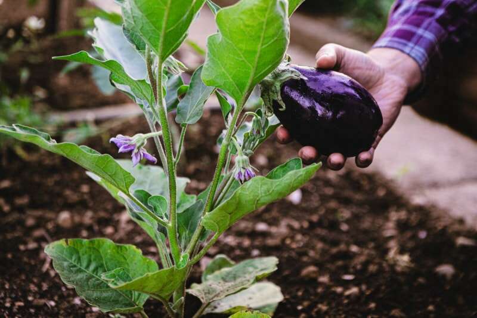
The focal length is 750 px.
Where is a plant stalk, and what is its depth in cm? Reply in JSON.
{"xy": [170, 164], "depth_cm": 80.3}
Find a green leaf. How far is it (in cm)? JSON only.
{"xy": [255, 197], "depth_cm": 76.0}
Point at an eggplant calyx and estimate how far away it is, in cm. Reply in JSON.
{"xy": [276, 86], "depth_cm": 81.2}
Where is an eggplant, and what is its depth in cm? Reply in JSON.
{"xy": [328, 111], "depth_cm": 84.3}
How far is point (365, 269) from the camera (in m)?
1.125
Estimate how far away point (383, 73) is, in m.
1.118
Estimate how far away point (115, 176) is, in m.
0.780
